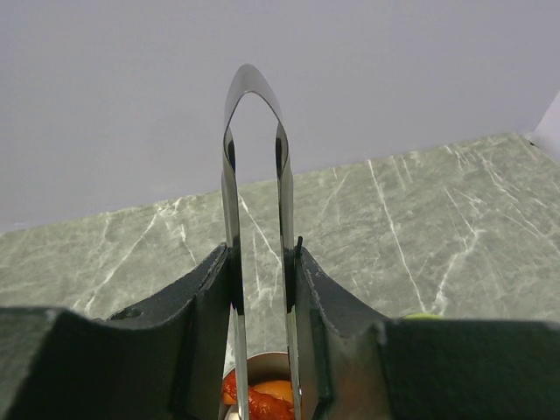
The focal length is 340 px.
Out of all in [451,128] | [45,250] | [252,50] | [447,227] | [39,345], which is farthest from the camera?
[451,128]

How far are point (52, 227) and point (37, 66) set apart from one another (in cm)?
22.9

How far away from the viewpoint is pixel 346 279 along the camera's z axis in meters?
0.437

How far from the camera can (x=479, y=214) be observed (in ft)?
1.702

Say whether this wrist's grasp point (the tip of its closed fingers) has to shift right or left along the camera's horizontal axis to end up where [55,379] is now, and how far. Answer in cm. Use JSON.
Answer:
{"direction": "left", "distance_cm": 1.6}

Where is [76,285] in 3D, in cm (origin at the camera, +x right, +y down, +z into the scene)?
(-25.2, 9.2, 42.3)

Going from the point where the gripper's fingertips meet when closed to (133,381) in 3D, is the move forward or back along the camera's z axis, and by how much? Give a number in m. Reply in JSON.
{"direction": "back", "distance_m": 0.100}

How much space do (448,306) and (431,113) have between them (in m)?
0.330

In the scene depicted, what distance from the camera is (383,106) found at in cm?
53.5

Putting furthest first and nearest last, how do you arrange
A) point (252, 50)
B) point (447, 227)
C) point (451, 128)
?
point (451, 128)
point (447, 227)
point (252, 50)

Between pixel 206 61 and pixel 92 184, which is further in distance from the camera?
pixel 92 184

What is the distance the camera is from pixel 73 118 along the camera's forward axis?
407 millimetres

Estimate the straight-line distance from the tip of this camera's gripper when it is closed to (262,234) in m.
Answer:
0.337

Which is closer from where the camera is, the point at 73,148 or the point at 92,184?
the point at 73,148

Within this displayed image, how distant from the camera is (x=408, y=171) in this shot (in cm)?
58.3

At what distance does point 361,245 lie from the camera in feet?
1.558

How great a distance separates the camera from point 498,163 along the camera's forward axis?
1.987 feet

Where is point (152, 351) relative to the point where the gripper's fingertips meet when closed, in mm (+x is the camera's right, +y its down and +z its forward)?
(-12, 2, -102)

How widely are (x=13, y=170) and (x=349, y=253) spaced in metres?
0.448

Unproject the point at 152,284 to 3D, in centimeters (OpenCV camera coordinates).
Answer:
(-15.8, 9.1, 42.7)

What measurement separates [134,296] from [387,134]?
460mm

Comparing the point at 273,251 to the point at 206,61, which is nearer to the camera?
the point at 206,61

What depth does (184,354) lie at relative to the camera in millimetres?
64

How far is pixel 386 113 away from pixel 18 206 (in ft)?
1.828

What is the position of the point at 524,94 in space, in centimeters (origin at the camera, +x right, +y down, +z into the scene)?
(44.3, -21.3, 61.1)

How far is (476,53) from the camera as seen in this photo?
1.695ft

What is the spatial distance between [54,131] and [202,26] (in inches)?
8.62
